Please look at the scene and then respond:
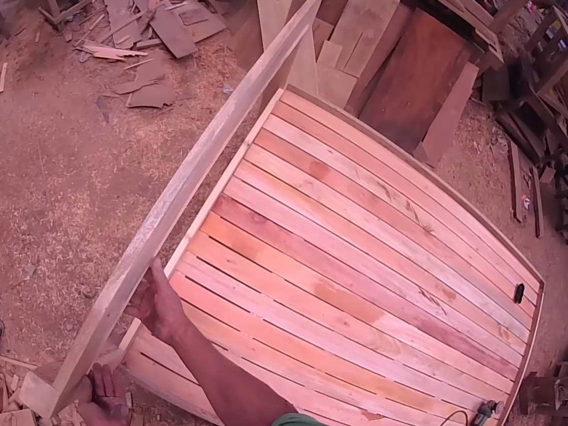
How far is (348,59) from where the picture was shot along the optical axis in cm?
136.6

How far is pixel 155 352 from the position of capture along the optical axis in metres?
0.83

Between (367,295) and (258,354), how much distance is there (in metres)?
0.44

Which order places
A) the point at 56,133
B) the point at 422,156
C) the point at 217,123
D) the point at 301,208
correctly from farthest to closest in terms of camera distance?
the point at 422,156, the point at 56,133, the point at 301,208, the point at 217,123

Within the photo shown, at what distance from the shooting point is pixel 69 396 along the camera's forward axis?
37.4 cm

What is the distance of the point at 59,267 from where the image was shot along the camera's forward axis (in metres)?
1.05

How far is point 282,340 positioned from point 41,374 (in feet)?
2.41

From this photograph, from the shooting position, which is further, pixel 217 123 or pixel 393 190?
pixel 393 190

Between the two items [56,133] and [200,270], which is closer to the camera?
[200,270]

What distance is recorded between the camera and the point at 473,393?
1041mm

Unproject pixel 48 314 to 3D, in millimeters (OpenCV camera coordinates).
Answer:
(-972, 436, 967)

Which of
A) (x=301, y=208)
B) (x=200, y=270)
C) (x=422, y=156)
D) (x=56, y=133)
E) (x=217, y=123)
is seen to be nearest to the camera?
(x=217, y=123)

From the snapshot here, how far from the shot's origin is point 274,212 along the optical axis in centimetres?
105.4

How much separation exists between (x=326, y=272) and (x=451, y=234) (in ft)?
2.05

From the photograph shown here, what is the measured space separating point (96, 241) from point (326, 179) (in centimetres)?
97.9

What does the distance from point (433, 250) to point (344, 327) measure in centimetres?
50.3

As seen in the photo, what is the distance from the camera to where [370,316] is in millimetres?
1049

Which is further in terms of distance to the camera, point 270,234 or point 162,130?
point 162,130

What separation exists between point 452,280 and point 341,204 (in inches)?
23.95

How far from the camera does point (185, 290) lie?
3.063ft

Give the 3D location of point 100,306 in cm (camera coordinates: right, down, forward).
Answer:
(-28.1, 14.8, 40.4)

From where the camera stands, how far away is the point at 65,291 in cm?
103.2

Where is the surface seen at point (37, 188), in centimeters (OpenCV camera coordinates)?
(-113.5, -12.2, 109.6)
